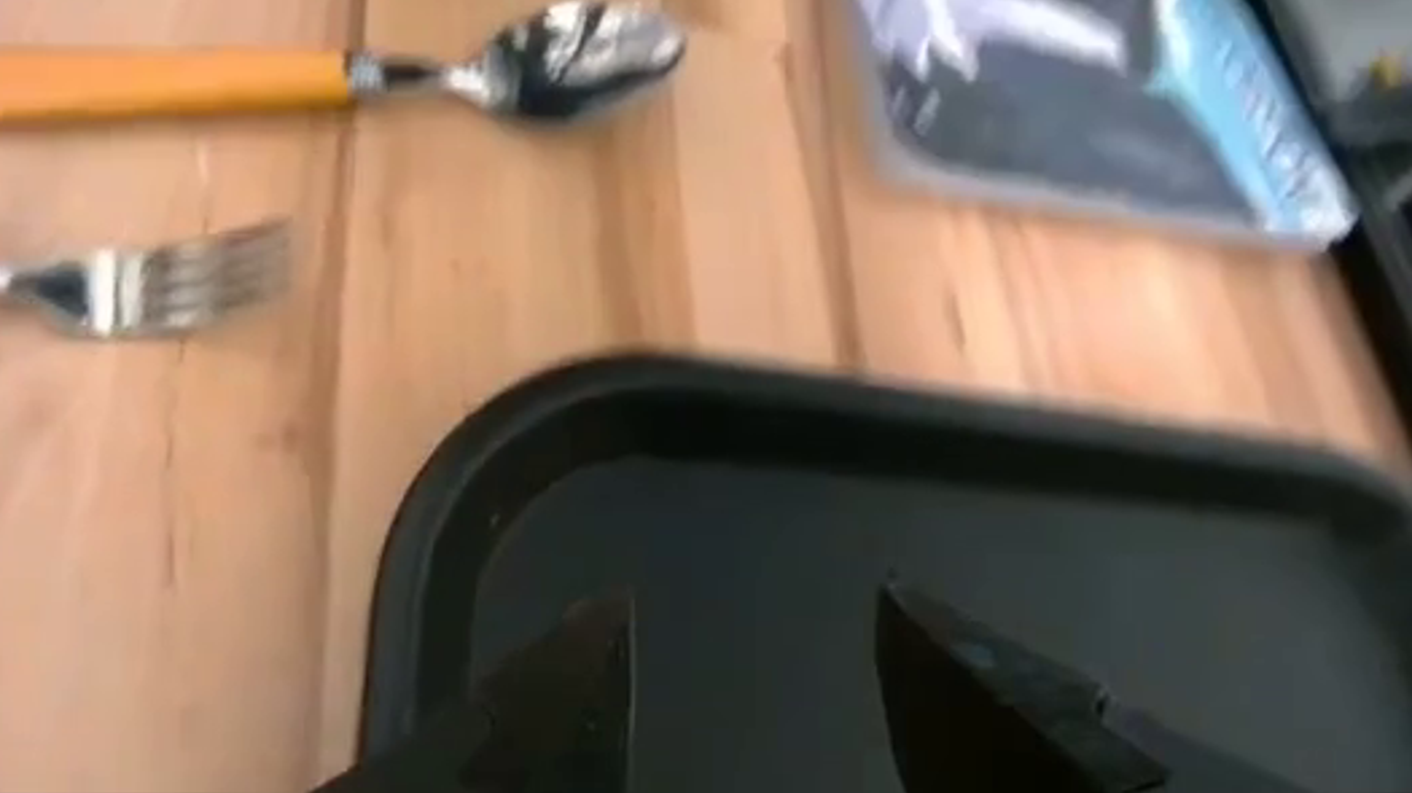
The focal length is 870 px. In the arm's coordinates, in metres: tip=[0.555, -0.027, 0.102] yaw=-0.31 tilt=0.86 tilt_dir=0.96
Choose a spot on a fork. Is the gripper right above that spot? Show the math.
Fork: pixel (127, 294)
Where the gripper would land: (587, 728)
Gap right in the image ≈ -0.113 m
Gap up in the image ≈ 0.088 m
Image right, in the arm's axes = (cos(yaw), sin(yaw)) = (cos(-0.31), sin(-0.31)) = (0.952, -0.305)
Image up, in the arm's axes = (-sin(yaw), cos(yaw)) = (0.305, 0.952)
Move = gap right × image right + gap up × image up = -0.113 × (0.952, -0.305) + 0.088 × (0.305, 0.952) = (-0.081, 0.118) m
Goal = tip + move = (0.555, -0.027) + (-0.081, 0.118) = (0.474, 0.091) m
Length of the move = √((-0.081)² + 0.118²) = 0.143 m
Lined up (within 0.02 m)? 0.143 ≥ 0.02, so no
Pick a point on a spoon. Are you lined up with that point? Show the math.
Spoon: pixel (593, 52)
Where the gripper would land: (587, 728)
Gap right in the image ≈ -0.014 m
Gap up in the image ≈ 0.187 m
Image right, in the arm's axes = (cos(yaw), sin(yaw)) = (cos(-0.31), sin(-0.31)) = (0.952, -0.305)
Image up, in the arm's axes = (-sin(yaw), cos(yaw)) = (0.305, 0.952)
Move = gap right × image right + gap up × image up = -0.014 × (0.952, -0.305) + 0.187 × (0.305, 0.952) = (0.044, 0.182) m
Goal = tip + move = (0.555, -0.027) + (0.044, 0.182) = (0.599, 0.155) m
Length of the move = √(0.044² + 0.182²) = 0.187 m
Lined up (within 0.02 m)? 0.187 ≥ 0.02, so no
